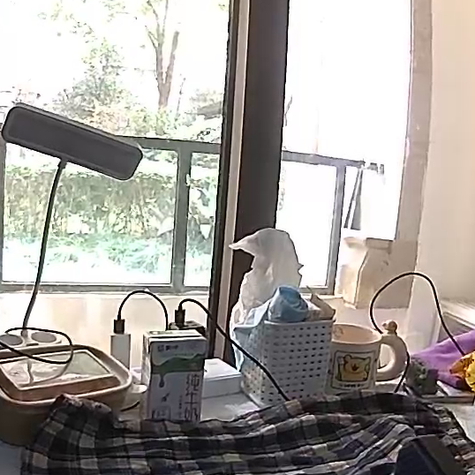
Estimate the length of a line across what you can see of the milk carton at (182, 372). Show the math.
Actual size ≈ 6.1 cm
Edges: (150, 371), (203, 374)
Size in pixels = sqrt((203 - 150)^2 + (374 - 371)^2) = 53 px
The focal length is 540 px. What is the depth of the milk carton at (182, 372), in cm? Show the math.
Depth = focal length * actual size / size in pixels = 540 * 6.1 / 53 = 62.2 cm
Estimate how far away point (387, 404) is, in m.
0.597
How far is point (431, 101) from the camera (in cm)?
222.3
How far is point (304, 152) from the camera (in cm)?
238.3
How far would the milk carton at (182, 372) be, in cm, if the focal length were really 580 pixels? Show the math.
Depth = focal length * actual size / size in pixels = 580 * 6.1 / 53 = 66.8 cm
